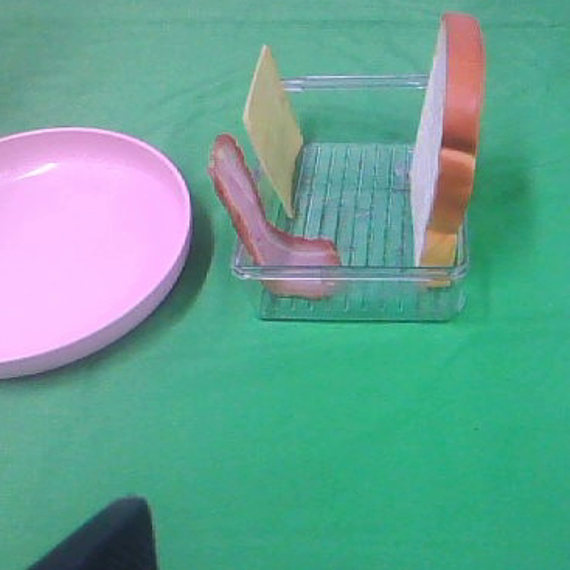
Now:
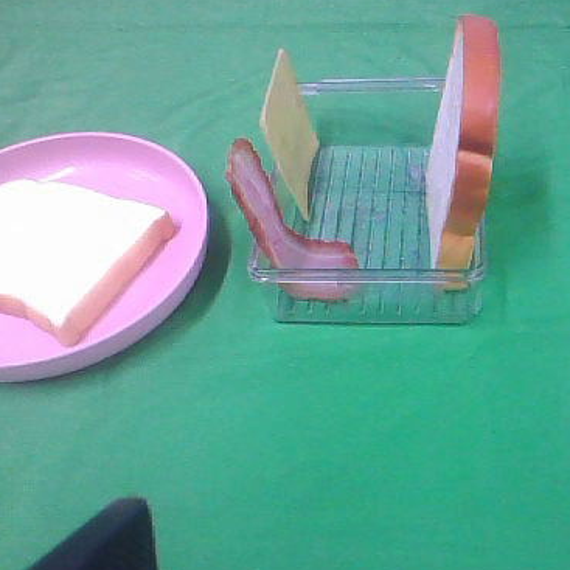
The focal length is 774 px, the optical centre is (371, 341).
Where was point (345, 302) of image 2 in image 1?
[328, 299]
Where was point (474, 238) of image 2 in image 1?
[458, 236]
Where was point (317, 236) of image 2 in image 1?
[300, 234]
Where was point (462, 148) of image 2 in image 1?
[445, 146]
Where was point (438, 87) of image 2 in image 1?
[422, 85]
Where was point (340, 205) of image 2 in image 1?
[324, 203]
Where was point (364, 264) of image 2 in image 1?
[347, 262]
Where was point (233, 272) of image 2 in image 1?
[216, 269]
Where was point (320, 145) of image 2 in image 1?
[304, 142]
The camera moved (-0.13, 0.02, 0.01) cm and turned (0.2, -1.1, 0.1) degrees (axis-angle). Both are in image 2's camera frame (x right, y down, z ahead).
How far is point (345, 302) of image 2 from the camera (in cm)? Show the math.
Match in image 1: (328, 299)
Lens distortion: small
Corrected for the turn = (328, 299) rotated by (-0.2, 1.1, -0.1) degrees = (343, 302)
Parallax in x = 343 - 345 = -2 px, too small to triangulate
Depth ≈ 46.2 cm
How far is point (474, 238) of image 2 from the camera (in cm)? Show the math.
Match in image 1: (458, 236)
Lens distortion: small
Corrected for the turn = (458, 236) rotated by (-0.2, 1.1, -0.1) degrees = (473, 238)
Parallax in x = 473 - 474 = -1 px, too small to triangulate
Depth ≈ 44.3 cm
